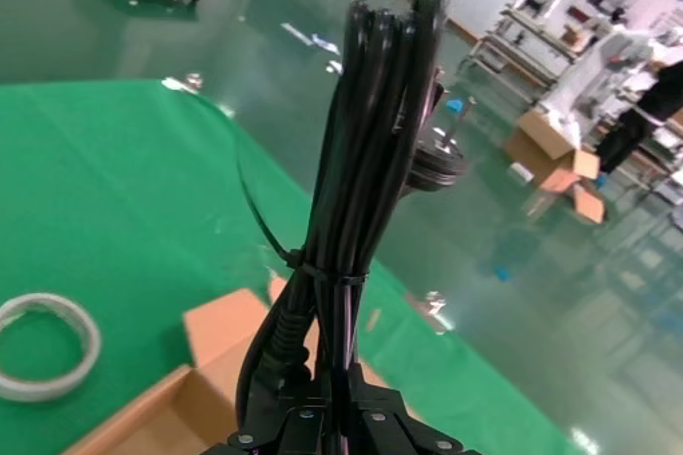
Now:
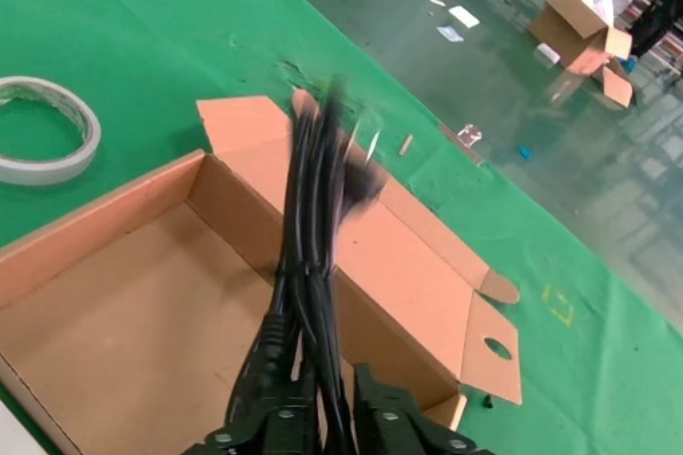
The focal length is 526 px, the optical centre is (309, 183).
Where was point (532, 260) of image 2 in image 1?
[490, 434]
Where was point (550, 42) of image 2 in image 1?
[522, 161]
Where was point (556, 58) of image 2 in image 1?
[529, 176]
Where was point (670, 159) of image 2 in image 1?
[646, 272]
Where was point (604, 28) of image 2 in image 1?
[572, 151]
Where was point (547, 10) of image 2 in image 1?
[518, 132]
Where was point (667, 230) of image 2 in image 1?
[650, 344]
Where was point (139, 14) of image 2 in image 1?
[138, 210]
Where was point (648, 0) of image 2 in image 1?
[612, 121]
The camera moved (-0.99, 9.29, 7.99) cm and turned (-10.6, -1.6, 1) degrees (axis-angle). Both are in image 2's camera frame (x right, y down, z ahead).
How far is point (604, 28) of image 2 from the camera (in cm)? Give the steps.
Match in image 1: (572, 151)
Lens distortion: small
Without the rotation = (572, 151) rotated by (10.6, 1.6, -1) degrees = (597, 45)
Disparity in y = 45 - 28 = 17 px
Pixels from centre = 45 - 183 = -138 px
Depth = (focal length * move down - pixels from centre * move ahead) / disparity = (526 * 9.29 - (-138) * 7.99) / 17 = (4886.54 - (-1102.62)) / 17 = 5989.16 / 17 = 352.3 cm
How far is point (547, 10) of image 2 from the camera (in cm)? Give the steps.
Match in image 1: (518, 132)
Lens distortion: small
Without the rotation = (518, 132) rotated by (10.6, 1.6, -1) degrees = (542, 26)
Disparity in y = 26 - 10 = 16 px
Pixels from centre = 26 - 183 = -157 px
Depth = (focal length * move down - pixels from centre * move ahead) / disparity = (526 * 9.29 - (-157) * 7.99) / 16 = (4886.54 - (-1254.43)) / 16 = 6140.97 / 16 = 383.8 cm
